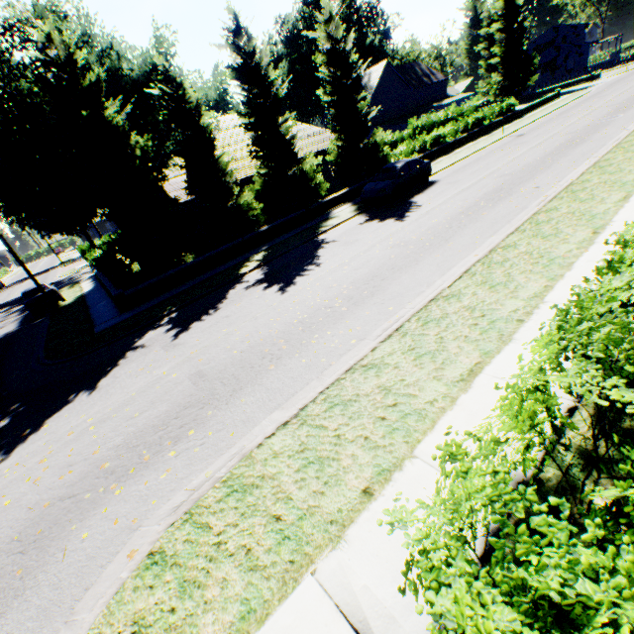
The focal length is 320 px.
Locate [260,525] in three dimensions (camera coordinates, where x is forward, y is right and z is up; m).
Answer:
(3.81, -0.68, -2.51)

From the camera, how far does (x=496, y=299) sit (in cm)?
630

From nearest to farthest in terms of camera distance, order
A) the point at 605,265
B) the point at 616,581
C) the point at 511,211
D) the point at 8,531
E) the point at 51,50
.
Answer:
the point at 616,581, the point at 605,265, the point at 8,531, the point at 511,211, the point at 51,50

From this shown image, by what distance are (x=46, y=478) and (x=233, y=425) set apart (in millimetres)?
3746

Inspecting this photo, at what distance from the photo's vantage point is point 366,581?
9.93 ft

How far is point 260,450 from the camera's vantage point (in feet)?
15.8

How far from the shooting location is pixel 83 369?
33.1ft

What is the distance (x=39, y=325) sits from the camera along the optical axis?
1788 centimetres

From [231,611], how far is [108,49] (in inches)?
891

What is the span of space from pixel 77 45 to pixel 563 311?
73.7 feet

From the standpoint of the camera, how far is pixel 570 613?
4.48 ft

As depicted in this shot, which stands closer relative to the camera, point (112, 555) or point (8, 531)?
point (112, 555)

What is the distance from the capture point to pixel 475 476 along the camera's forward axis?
2076mm

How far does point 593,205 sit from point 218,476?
37.0ft

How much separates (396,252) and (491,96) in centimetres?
5935

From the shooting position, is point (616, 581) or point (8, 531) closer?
point (616, 581)

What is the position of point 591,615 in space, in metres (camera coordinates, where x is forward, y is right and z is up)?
(1.32, 1.15, -1.24)

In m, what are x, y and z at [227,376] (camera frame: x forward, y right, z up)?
(7.11, -2.01, -1.34)

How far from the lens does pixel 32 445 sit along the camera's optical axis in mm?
7105

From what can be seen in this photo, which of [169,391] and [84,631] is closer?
[84,631]

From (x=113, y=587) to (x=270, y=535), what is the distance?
1952mm

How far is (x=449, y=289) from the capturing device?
23.6 feet

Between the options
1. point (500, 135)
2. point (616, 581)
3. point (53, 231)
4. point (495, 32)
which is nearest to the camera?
point (616, 581)
